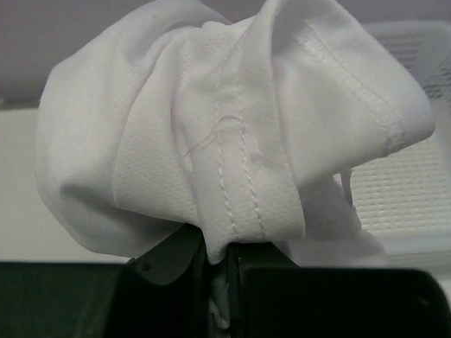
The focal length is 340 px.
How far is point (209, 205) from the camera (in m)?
0.10
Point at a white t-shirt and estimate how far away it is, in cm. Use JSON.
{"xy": [230, 111], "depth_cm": 9.9}
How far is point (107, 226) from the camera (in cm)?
11.6
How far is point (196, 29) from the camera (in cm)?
12.1
